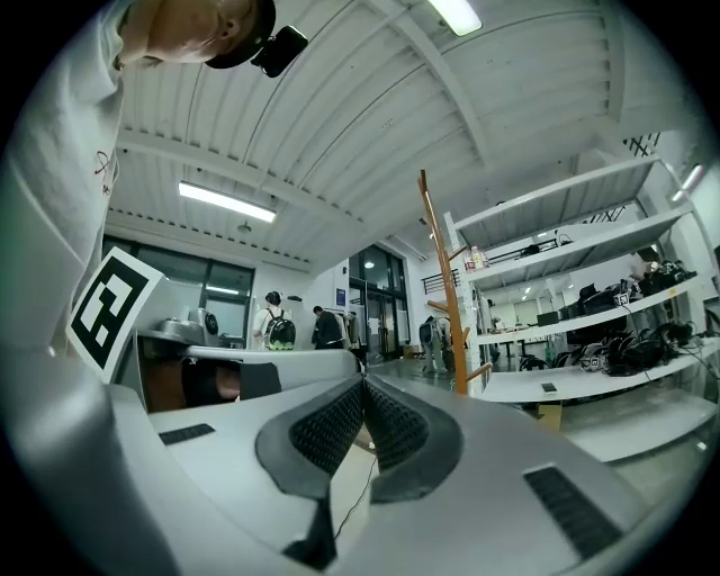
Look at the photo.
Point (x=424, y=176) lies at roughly 58 cm from the camera.
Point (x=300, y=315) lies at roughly 316 cm from the camera.
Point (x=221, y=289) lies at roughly 272 cm from the camera.
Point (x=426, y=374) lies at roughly 314 cm from the camera.
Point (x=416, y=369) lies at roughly 372 cm from the camera.
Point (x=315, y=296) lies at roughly 373 cm from the camera.
